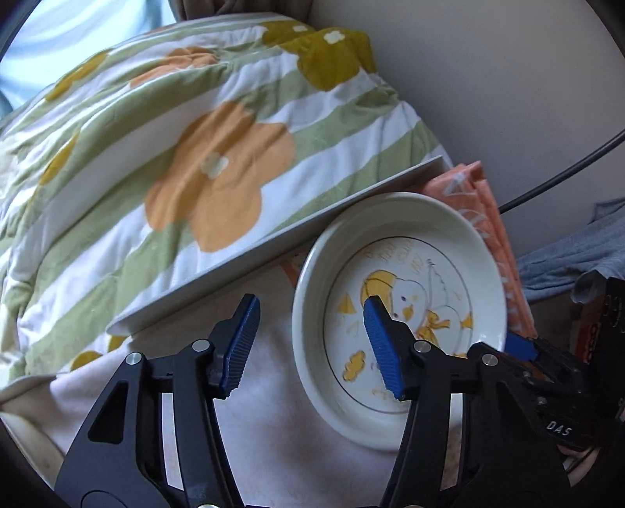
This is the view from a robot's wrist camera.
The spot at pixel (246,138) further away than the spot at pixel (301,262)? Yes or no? yes
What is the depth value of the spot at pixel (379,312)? 0.098 m
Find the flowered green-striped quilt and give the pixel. (175,156)
